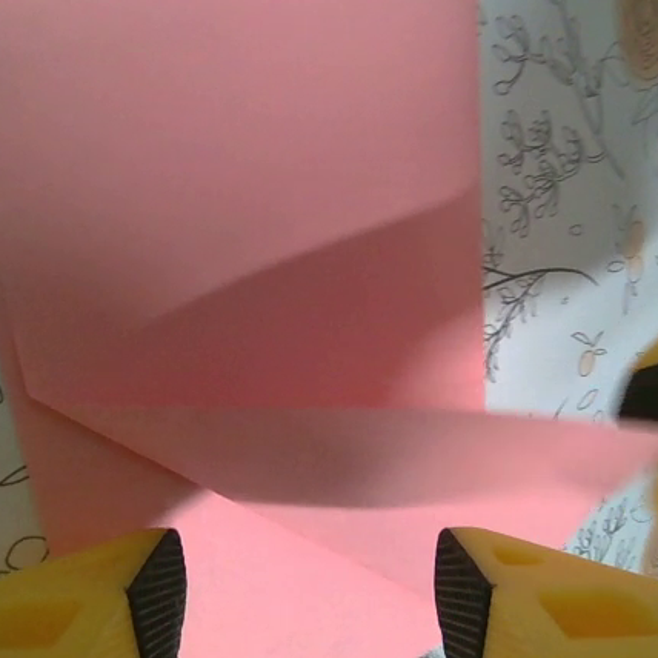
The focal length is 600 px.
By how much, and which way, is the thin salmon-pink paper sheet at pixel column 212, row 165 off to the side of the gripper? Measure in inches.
0.6 in to the left
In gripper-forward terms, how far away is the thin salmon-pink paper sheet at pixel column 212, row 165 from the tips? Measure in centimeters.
roughly 2.9 cm
